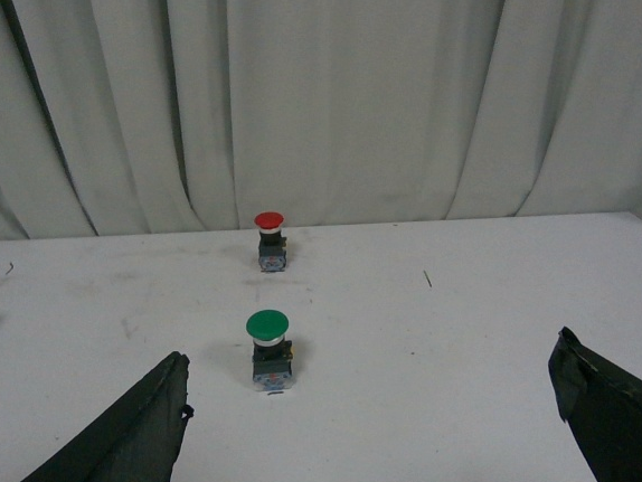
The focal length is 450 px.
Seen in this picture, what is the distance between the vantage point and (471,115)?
633 mm

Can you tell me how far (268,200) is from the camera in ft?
2.235

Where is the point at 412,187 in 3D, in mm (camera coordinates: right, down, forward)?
(140, -82, 688)

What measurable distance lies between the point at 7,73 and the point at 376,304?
1.791ft

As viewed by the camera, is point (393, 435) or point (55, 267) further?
point (55, 267)

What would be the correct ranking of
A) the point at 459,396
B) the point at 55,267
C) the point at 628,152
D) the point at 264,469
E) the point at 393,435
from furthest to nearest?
1. the point at 628,152
2. the point at 55,267
3. the point at 459,396
4. the point at 393,435
5. the point at 264,469

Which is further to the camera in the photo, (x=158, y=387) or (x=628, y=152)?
(x=628, y=152)

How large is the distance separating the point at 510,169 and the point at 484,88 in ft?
0.457

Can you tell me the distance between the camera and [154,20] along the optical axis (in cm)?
53.2

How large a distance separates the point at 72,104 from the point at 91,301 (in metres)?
0.258

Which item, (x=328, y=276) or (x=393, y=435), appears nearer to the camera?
(x=393, y=435)

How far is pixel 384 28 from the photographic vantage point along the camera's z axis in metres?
0.557

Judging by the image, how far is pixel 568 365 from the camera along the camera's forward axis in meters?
0.090

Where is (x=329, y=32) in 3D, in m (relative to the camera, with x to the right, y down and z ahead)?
(0.010, -0.256, 0.552)

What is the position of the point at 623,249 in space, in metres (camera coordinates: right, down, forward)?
(0.436, 0.013, 0.642)

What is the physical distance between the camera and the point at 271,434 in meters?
0.381

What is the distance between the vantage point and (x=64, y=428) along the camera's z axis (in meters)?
0.389

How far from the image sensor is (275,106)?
593 mm

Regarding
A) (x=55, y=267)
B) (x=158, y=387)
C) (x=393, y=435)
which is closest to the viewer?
(x=158, y=387)

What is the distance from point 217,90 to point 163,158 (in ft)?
0.405

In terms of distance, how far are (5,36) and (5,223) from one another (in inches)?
11.25

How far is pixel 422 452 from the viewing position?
36.5cm

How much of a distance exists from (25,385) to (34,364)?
0.101ft
